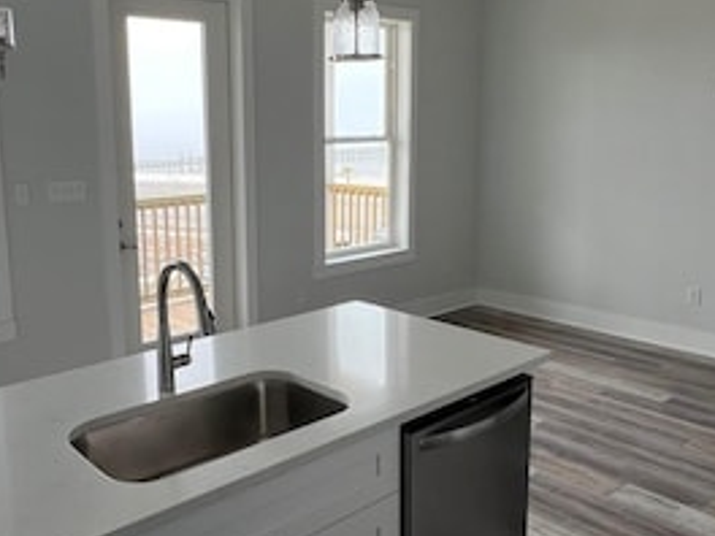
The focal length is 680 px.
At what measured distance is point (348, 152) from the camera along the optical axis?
4883mm

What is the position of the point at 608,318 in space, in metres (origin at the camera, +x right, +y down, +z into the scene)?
(1.75, 0.34, 5.12)

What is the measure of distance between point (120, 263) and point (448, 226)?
111 inches

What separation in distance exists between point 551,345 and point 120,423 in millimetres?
3776

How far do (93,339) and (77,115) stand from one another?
3.82ft

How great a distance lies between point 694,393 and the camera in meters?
4.06

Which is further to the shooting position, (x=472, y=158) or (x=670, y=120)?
(x=472, y=158)

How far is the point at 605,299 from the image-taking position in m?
5.11

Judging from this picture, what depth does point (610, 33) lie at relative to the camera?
4749 millimetres

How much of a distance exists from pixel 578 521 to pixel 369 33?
202 cm

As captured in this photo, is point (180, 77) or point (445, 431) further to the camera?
point (180, 77)

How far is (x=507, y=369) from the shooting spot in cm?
196

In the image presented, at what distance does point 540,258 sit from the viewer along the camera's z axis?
5.41m

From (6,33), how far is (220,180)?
6.66 feet

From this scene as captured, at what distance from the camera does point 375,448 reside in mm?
1647

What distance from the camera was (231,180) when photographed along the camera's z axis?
3.99 meters

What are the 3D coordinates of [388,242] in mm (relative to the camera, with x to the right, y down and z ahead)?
(192, -215, 5216)

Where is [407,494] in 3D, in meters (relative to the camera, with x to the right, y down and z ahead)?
(0.11, 0.56, 1.76)

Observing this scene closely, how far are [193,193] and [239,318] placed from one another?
85 centimetres

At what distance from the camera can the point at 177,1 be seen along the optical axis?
3.56m

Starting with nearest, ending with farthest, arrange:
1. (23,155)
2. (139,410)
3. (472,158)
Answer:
1. (139,410)
2. (23,155)
3. (472,158)

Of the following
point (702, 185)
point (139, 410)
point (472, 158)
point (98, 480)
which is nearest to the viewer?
point (98, 480)

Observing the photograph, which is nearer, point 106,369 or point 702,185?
point 106,369
